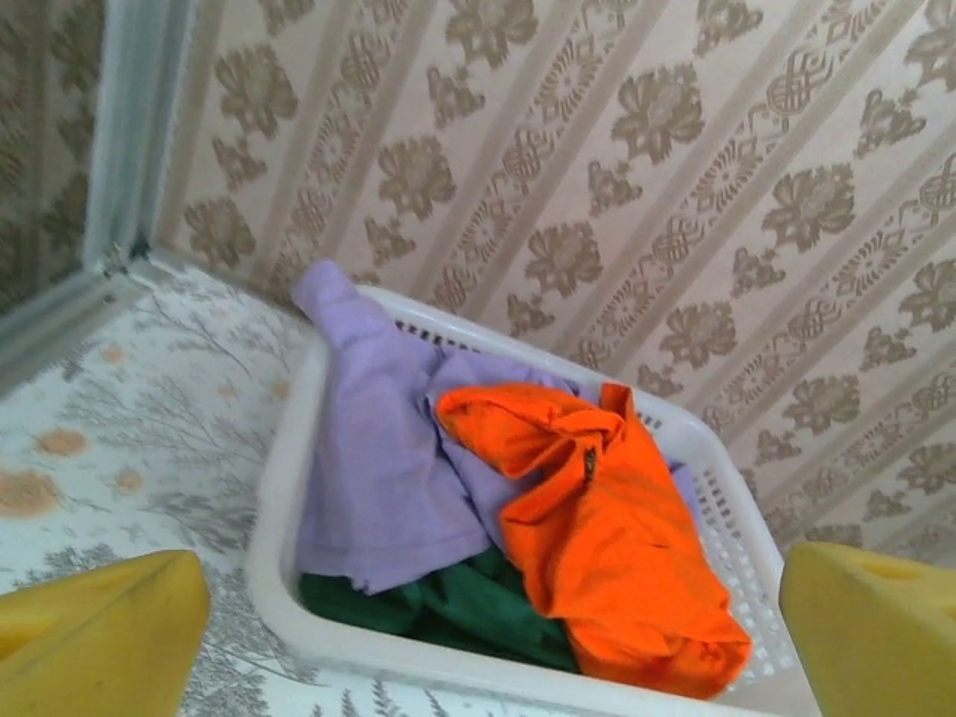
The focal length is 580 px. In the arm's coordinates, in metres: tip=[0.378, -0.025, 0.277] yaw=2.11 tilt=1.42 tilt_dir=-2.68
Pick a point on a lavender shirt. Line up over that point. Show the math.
Lavender shirt: pixel (374, 463)
Going straight down, the gripper lands: below the picture
Error right in the picture ≈ 0.015 m
Error up in the picture ≈ 0.171 m
Picture right, in the arm's axes = (cos(yaw), sin(yaw)) = (cos(2.11), sin(2.11)) = (-0.513, 0.858)
Picture up, in the arm's axes = (-sin(yaw), cos(yaw)) = (-0.858, -0.513)
Move = error right × picture right + error up × picture up = 0.015 × (-0.513, 0.858) + 0.171 × (-0.858, -0.513) = (-0.154, -0.075) m
Goal = tip + move = (0.378, -0.025) + (-0.154, -0.075) = (0.224, -0.100) m
Length of the move = √((-0.154)² + (-0.075)²) = 0.171 m
Lined up already (within 0.02 m)? 0.171 ≥ 0.02, so no
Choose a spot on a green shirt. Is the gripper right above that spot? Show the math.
Green shirt: pixel (463, 605)
Going straight down, the gripper lands: below the picture
Error right in the picture ≈ 0.084 m
Error up in the picture ≈ 0.120 m
Picture right, in the arm's axes = (cos(yaw), sin(yaw)) = (cos(2.11), sin(2.11)) = (-0.513, 0.858)
Picture up, in the arm's axes = (-sin(yaw), cos(yaw)) = (-0.858, -0.513)
Move = error right × picture right + error up × picture up = 0.084 × (-0.513, 0.858) + 0.120 × (-0.858, -0.513) = (-0.146, 0.011) m
Goal = tip + move = (0.378, -0.025) + (-0.146, 0.011) = (0.232, -0.014) m
Length of the move = √((-0.146)² + 0.011²) = 0.146 m
Lined up (within 0.02 m)? 0.146 ≥ 0.02, so no
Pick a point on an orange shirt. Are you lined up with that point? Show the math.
Orange shirt: pixel (628, 538)
Going straight down, the gripper lands: below the picture
Error right in the picture ≈ 0.157 m
Error up in the picture ≈ 0.150 m
Picture right, in the arm's axes = (cos(yaw), sin(yaw)) = (cos(2.11), sin(2.11)) = (-0.513, 0.858)
Picture up, in the arm's axes = (-sin(yaw), cos(yaw)) = (-0.858, -0.513)
Move = error right × picture right + error up × picture up = 0.157 × (-0.513, 0.858) + 0.150 × (-0.858, -0.513) = (-0.209, 0.058) m
Goal = tip + move = (0.378, -0.025) + (-0.209, 0.058) = (0.169, 0.033) m
Length of the move = √((-0.209)² + 0.058²) = 0.217 m
Lined up (within 0.02 m)? 0.217 ≥ 0.02, so no
